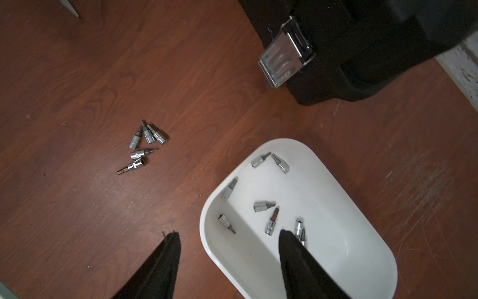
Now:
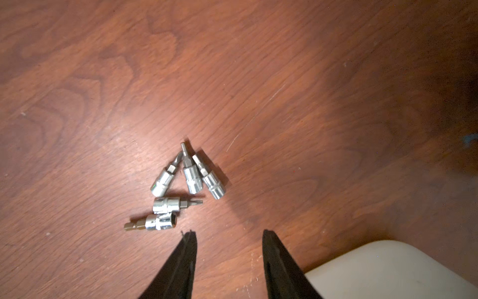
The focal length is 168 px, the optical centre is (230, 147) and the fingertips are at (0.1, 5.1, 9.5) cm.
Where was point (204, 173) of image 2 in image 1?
[153, 132]
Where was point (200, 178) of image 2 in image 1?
[152, 135]
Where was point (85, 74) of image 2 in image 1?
[93, 100]
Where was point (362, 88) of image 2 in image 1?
[220, 78]
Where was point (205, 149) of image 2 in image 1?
[153, 122]
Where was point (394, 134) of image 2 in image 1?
[244, 95]
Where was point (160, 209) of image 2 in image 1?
[134, 156]
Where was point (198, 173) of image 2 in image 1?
[150, 132]
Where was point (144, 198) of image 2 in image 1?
[126, 155]
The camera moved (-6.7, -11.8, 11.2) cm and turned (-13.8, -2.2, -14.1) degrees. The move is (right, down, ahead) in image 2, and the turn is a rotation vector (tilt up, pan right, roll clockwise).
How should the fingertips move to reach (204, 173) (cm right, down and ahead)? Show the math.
Same point in image 1: (153, 132)
Lens distortion: small
Without the rotation = (153, 132) rotated by (13.8, 2.2, 14.1) degrees = (167, 72)
Disparity in y = 72 − 173 = -101 px
Pixels from centre = 72 − 147 = -75 px
Depth = (focal length × move down − pixels from centre × move ahead) ÷ disparity = (168 × (-11.8) − (-75) × 11.2) ÷ (-101) = (-1982.4 − (-840)) ÷ (-101) = -1142.4 ÷ (-101) = 11.3 cm
Right of the camera = (x − centre x) × depth ÷ focal length = (204 − 230) × 11.3 ÷ 168 = -1.7 cm
Down from the camera = (y − centre y) × depth ÷ focal length = (173 − 147) × 11.3 ÷ 168 = 1.7 cm
Offset = (right, down, depth) − fingertips = (-1.7, 1.7, 11.3) − (0.1, 5.1, 9.5) = (-1.8, -3.4, 1.8) cm
Between the fingers? no
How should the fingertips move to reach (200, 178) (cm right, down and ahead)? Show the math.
Same point in image 1: (152, 135)
Lens distortion: small
Without the rotation = (152, 135) rotated by (13.8, 2.2, 14.1) degrees = (166, 75)
Disparity in y = 75 − 178 = -103 px
Pixels from centre = 75 − 147 = -72 px
Depth = (focal length × move down − pixels from centre × move ahead) ÷ disparity = (168 × (-11.8) − (-72) × 11.2) ÷ (-103) = (-1982.4 − (-806.4)) ÷ (-103) = -1176 ÷ (-103) = 11.4 cm
Right of the camera = (x − centre x) × depth ÷ focal length = (200 − 230) × 11.4 ÷ 168 = -2.0 cm
Down from the camera = (y − centre y) × depth ÷ focal length = (178 − 147) × 11.4 ÷ 168 = 2.1 cm
Offset = (right, down, depth) − fingertips = (-2.0, 2.1, 11.4) − (0.1, 5.1, 9.5) = (-2.1, -3.0, 1.9) cm
Between the fingers? no
